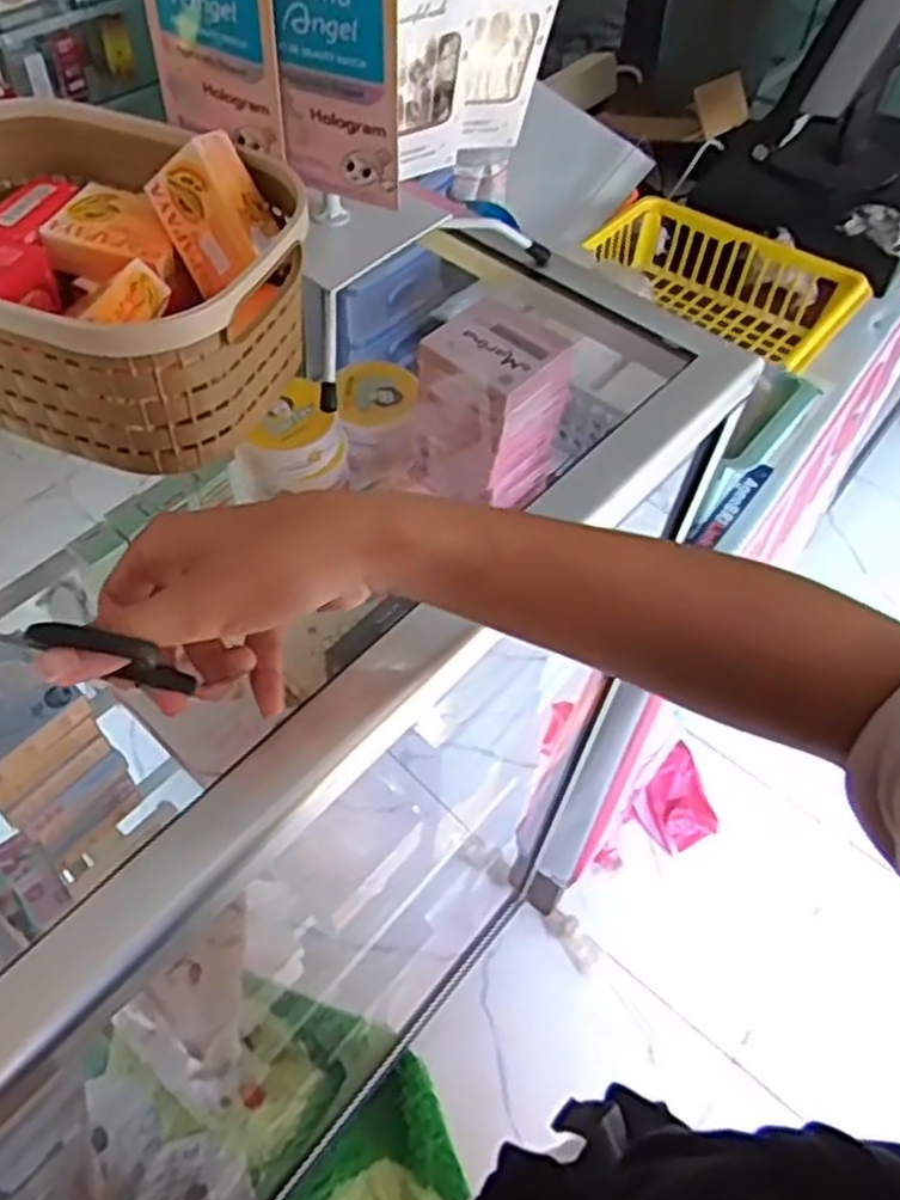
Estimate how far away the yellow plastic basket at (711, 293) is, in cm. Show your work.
Endpoints: (595, 231), (841, 330)
True span ~ 27.8 cm
Span in the image = sqrt((841 - 595)**2 + (330 - 231)**2) = 265 px
Focal length ~ 890 px
Depth = focal length * true span / span in the image = 890 * 27.8 / 265 = 93.4 cm
